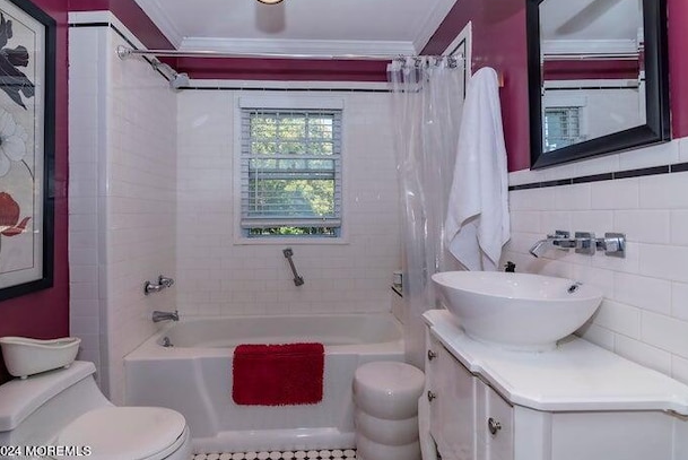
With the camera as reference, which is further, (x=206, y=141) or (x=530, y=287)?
(x=206, y=141)

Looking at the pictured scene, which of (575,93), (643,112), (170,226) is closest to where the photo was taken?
(643,112)

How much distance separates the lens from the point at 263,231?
3066 millimetres

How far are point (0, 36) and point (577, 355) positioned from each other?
225cm

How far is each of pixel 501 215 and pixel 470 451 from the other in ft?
3.20

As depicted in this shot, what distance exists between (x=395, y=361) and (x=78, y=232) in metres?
1.82

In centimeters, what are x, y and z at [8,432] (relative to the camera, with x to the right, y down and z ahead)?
(-109, 66, 123)

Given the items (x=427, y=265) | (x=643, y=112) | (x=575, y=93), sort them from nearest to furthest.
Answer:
(x=643, y=112) < (x=575, y=93) < (x=427, y=265)

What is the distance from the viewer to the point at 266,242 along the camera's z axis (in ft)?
9.89

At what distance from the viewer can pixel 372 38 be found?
9.25 feet

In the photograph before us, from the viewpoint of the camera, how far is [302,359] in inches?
85.1

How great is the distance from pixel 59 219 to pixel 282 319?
163cm

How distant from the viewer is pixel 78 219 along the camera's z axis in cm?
193

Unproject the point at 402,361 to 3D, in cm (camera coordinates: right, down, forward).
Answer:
(34, 76, 222)

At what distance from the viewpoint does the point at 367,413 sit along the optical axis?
6.11 feet

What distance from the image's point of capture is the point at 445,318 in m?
1.40

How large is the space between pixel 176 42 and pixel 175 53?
0.76 meters

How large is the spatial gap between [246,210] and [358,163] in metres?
0.96

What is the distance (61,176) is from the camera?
1858 millimetres

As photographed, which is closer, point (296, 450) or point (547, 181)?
point (547, 181)

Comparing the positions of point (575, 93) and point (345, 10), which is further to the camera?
point (345, 10)

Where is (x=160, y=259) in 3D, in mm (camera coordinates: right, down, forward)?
(-1271, 204, 2652)

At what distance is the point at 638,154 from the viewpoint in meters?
1.04
